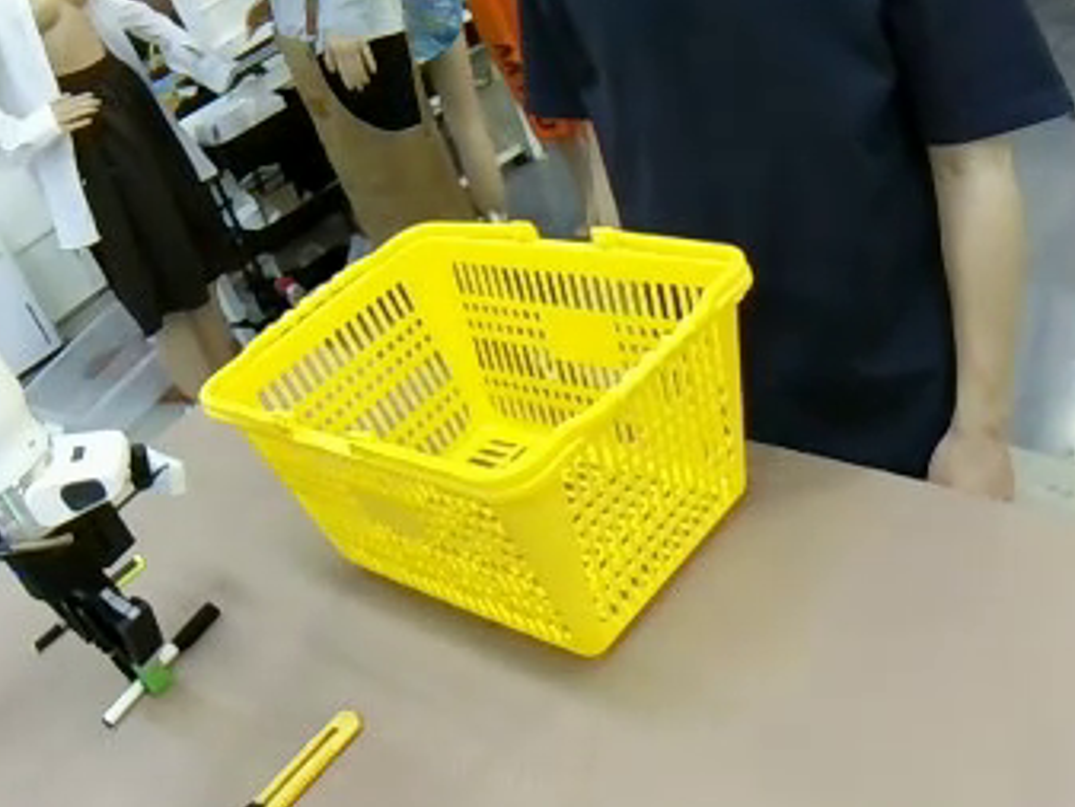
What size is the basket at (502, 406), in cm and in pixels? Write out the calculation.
Physical size ≈ 33.7 cm
Edges: (360, 562), (681, 242)
Apparent size = √((681 - 360)² + (562 - 242)²) = 453 px
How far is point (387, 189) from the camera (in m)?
2.33
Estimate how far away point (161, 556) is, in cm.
104.2
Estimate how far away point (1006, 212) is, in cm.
82.2
